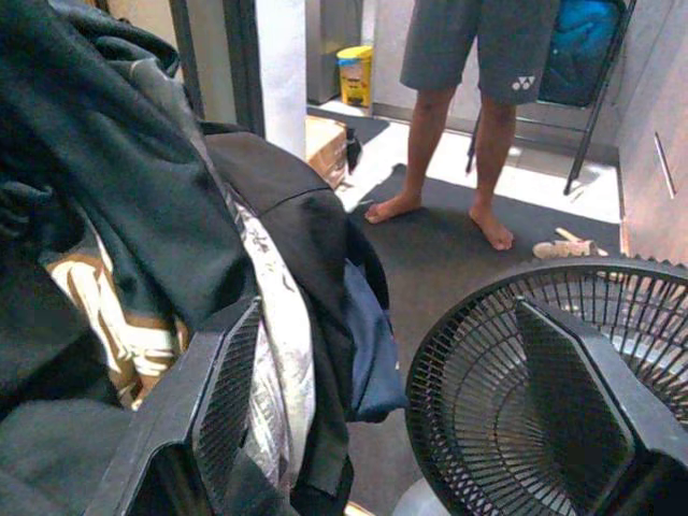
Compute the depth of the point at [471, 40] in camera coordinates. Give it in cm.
Close to 101.5 centimetres.
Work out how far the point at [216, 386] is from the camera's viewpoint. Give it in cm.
Its depth is about 7.7 centimetres.
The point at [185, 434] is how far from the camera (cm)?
The camera is 6.7 centimetres from the point at [185, 434].
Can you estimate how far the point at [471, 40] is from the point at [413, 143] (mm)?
About 292 millimetres.
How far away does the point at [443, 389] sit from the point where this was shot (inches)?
16.4 inches from the camera.
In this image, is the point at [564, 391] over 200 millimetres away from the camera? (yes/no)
No.
